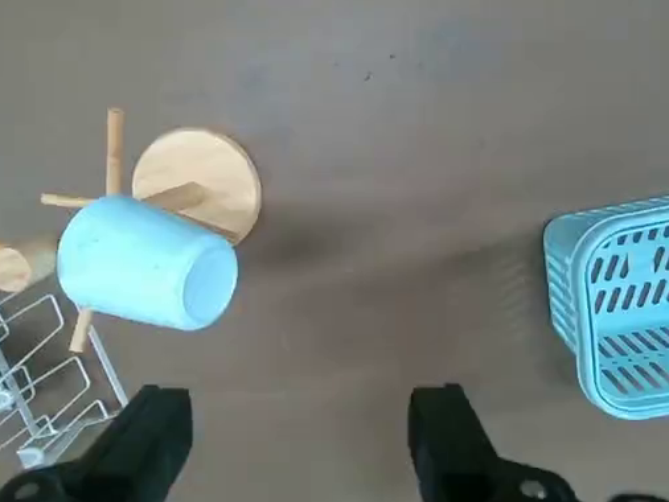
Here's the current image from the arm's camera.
| the cup seen at (148,263) ↔ the rack seen at (198,182) distance | 32.2 cm. |
| Distance (point (142,36), point (488,202)) | 44.0 cm. |
| the rack seen at (198,182) depth from viewpoint | 59.1 cm. |
| which nearer point (142,36) vs the cup seen at (148,263) | The cup seen at (148,263). |
| depth of point (144,42) | 56.7 cm. |
| depth of point (488,202) | 60.0 cm. |
| sensor-to-point (286,449) distance | 68.6 cm. |
